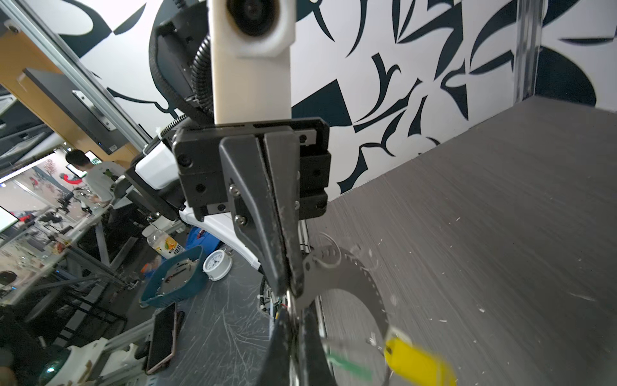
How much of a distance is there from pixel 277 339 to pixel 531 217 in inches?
21.25

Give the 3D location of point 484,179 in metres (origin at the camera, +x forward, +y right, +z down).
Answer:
(0.487, 0.431, -0.033)

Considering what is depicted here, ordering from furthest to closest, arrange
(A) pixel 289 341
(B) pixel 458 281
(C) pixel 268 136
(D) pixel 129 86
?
(D) pixel 129 86 → (B) pixel 458 281 → (C) pixel 268 136 → (A) pixel 289 341

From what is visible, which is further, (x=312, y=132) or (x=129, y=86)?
(x=129, y=86)

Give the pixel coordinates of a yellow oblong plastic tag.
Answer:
[417,363]

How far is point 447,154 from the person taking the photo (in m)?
0.594

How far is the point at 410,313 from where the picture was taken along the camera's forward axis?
0.380 meters

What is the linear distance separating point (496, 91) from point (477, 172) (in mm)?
314

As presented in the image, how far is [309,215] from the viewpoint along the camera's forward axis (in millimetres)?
168

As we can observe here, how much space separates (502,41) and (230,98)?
811 millimetres

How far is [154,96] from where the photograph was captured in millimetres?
571

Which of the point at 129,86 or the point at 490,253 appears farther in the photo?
the point at 129,86

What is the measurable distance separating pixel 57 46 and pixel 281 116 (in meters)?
0.692

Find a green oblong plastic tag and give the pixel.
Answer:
(350, 364)

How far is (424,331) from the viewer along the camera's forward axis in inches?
13.96

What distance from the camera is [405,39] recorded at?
554 millimetres

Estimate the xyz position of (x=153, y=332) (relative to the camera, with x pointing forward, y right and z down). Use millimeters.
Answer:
(625, -406, 370)

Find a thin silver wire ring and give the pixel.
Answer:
[325, 248]

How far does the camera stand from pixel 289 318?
85 mm

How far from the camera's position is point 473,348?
1.026 feet
